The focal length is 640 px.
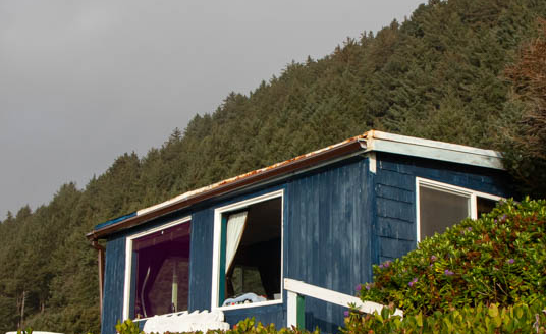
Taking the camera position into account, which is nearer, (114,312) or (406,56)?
(114,312)

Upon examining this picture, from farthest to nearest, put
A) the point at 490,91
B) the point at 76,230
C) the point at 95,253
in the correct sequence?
1. the point at 76,230
2. the point at 95,253
3. the point at 490,91

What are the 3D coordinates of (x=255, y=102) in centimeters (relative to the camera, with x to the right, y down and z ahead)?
(-173, -625, 6313)

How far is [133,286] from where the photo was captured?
14.0 m

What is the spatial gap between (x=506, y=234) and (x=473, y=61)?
1320 inches

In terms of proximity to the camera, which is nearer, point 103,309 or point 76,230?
point 103,309

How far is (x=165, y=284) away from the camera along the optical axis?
629 inches

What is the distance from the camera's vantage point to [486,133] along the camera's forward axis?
25.4 m

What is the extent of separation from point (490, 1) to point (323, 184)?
40.5m

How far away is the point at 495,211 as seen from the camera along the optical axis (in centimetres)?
782

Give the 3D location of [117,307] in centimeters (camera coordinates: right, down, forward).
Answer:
(-340, 307, 1400)

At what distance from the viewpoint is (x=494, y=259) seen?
22.2ft

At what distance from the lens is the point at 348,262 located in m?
9.16

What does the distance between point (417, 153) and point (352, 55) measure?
4758 cm

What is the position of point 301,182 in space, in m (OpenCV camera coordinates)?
(0.44, 0.25, 10.22)

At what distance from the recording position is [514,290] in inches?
258

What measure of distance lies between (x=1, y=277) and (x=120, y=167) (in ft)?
51.3

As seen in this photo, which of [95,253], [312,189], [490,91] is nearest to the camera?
[312,189]

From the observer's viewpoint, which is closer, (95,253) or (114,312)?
(114,312)

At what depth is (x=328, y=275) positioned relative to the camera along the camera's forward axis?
31.1 ft

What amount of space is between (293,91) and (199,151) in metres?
10.1

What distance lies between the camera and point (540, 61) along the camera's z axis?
1038cm

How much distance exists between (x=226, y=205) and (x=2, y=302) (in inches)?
1937
